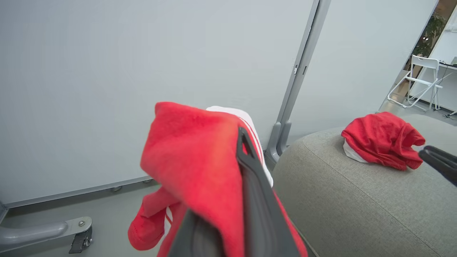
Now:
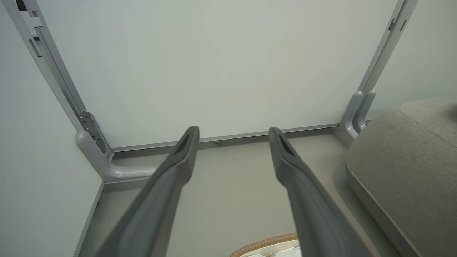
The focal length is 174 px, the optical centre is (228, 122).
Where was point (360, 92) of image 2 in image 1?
[279, 123]
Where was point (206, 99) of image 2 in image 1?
[129, 138]
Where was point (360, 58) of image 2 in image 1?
[274, 96]
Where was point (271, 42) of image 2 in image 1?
[194, 84]
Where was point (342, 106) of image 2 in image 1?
[266, 135]
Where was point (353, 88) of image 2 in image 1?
[273, 120]
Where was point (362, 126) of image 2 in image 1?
[284, 151]
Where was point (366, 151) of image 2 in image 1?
[281, 179]
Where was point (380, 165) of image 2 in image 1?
[292, 192]
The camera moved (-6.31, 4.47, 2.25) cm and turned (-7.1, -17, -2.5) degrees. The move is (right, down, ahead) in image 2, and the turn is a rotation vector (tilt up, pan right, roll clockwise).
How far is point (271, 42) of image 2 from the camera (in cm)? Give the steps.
Match in image 1: (194, 84)
Lens distortion: small
Without the rotation = (194, 84) rotated by (7.1, 17, 2.5) degrees = (248, 61)
Shift in x = 248 − 271 = -23 px
Pixels from centre = 248 − 228 = 20 px
Depth = (focal length × move right − pixels from centre × move ahead) ÷ shift = (174 × (-6.31) − 20 × 2.25) ÷ (-23) = (-1097.94 − 45) ÷ (-23) = -1142.94 ÷ (-23) = 49.7 cm
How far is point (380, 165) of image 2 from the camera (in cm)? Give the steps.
Match in image 1: (292, 192)
Lens distortion: too large to triangulate
Estimated depth ≈ 41.4 cm
